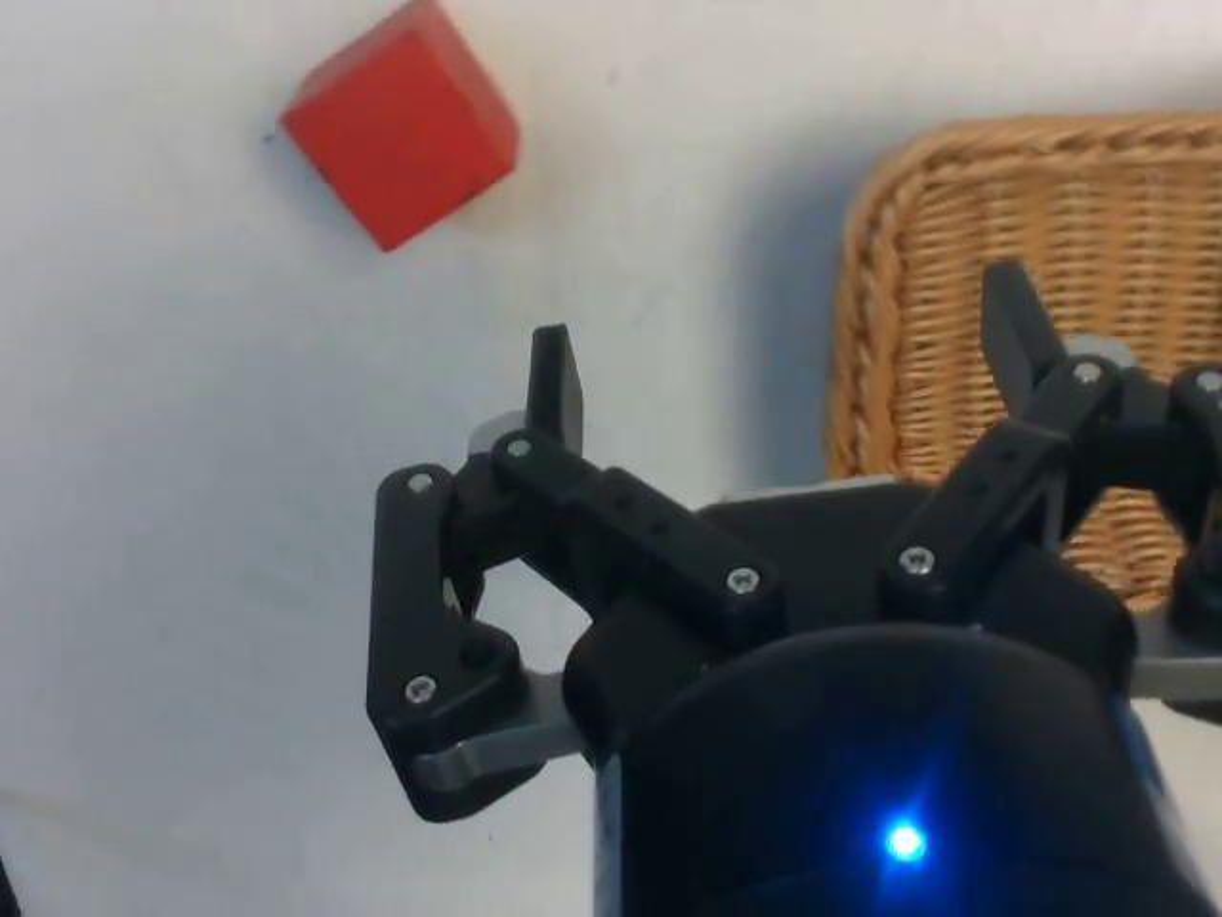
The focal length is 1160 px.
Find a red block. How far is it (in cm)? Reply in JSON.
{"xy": [403, 123], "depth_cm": 33.2}
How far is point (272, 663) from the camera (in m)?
0.504
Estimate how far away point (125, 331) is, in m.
0.418
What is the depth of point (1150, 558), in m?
0.438
